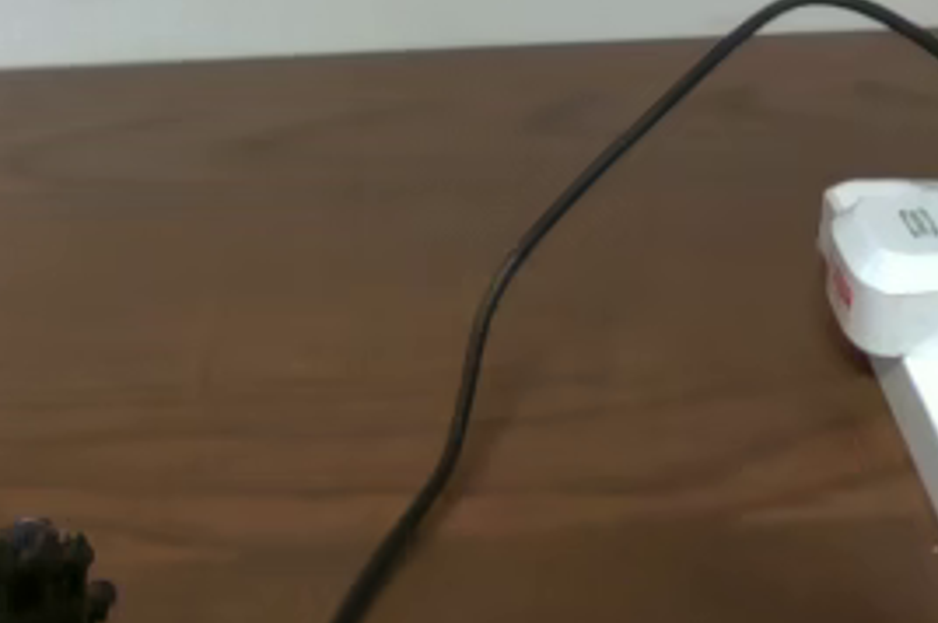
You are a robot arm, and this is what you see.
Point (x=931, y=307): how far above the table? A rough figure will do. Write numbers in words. Three centimetres.
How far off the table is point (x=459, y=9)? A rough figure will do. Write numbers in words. Two centimetres.
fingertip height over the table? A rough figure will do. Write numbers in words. Sixteen centimetres.
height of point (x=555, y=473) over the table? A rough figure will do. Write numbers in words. Zero centimetres.
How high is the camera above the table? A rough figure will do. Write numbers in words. Twenty-four centimetres.
